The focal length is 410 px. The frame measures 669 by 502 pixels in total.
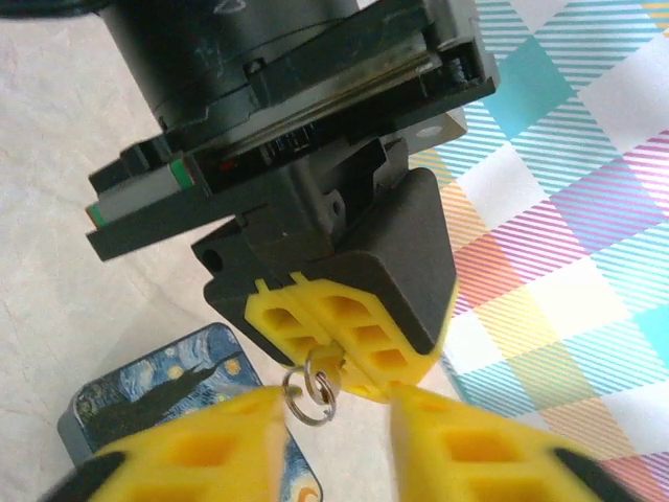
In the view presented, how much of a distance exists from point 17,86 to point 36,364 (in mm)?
291

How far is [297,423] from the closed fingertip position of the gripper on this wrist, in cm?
37.6

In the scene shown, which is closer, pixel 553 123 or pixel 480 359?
pixel 553 123

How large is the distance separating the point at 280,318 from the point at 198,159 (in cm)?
4.6

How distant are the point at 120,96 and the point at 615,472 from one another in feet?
2.678

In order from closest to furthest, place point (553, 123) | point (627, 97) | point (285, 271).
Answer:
point (285, 271) < point (627, 97) < point (553, 123)

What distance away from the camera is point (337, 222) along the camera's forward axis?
0.270ft

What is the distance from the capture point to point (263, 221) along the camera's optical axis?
82 mm

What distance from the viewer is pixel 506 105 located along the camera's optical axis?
1.721 ft

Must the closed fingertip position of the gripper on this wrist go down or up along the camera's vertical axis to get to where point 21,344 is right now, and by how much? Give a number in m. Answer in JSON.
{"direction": "down", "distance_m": 0.037}

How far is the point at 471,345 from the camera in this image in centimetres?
63.7

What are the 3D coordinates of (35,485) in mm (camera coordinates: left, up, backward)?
(207, -164, -286)

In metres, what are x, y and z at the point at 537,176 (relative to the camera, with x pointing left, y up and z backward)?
(-0.268, 0.098, -0.525)

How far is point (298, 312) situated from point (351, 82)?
0.055 meters

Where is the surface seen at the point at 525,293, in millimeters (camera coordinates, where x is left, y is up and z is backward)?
(-273, -57, -571)

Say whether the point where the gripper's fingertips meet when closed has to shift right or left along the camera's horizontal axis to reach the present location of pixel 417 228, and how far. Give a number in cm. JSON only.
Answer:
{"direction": "right", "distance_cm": 2.0}

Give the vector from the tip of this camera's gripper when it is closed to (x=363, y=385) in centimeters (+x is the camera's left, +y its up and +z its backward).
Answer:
(-0.8, -0.4, -2.8)

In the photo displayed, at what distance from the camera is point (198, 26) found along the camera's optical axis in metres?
0.077

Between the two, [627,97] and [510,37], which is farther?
[510,37]

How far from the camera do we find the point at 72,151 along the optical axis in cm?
42.1

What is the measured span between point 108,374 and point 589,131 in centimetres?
55.0

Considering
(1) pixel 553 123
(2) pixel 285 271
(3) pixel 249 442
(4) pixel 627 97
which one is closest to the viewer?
(3) pixel 249 442

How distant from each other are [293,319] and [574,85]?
0.522m

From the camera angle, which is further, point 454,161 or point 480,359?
point 480,359

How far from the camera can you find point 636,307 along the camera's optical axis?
49.9cm

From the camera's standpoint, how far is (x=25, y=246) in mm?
352

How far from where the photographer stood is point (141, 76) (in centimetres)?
8.8
